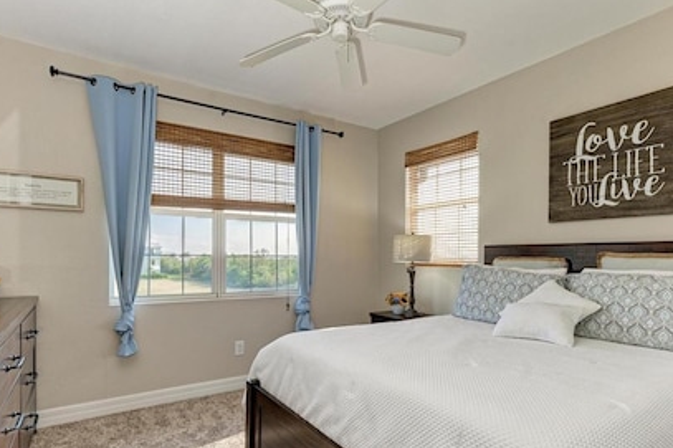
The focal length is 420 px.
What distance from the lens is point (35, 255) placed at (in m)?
2.78

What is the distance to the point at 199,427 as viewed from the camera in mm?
2771

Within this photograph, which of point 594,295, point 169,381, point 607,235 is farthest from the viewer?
point 169,381

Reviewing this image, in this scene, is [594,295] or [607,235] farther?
[607,235]

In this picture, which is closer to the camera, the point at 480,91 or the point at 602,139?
the point at 602,139

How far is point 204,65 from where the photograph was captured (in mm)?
3188

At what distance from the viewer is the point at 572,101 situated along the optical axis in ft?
9.77

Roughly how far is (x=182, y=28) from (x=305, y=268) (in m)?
2.15

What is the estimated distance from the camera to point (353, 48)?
7.58 ft

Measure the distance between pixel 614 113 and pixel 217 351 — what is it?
3376mm

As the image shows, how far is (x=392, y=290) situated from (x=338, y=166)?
1414mm

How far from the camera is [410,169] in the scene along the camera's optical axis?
430 centimetres

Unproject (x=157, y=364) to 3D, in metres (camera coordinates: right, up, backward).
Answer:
(-1.43, -1.13, -3.20)

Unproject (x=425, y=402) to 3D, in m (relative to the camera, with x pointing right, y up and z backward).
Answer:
(0.27, -0.55, -1.25)

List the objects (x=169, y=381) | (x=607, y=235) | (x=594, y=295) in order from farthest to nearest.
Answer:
(x=169, y=381) → (x=607, y=235) → (x=594, y=295)

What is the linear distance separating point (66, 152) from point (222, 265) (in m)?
1.43

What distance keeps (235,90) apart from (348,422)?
3015mm

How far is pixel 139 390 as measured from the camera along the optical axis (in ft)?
10.2

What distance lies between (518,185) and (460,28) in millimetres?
1235

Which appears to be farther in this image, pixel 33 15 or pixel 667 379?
pixel 33 15

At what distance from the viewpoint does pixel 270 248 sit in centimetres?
389

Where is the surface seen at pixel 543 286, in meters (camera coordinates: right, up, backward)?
(1.14, -0.36, -2.36)

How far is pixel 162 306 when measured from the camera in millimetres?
3269
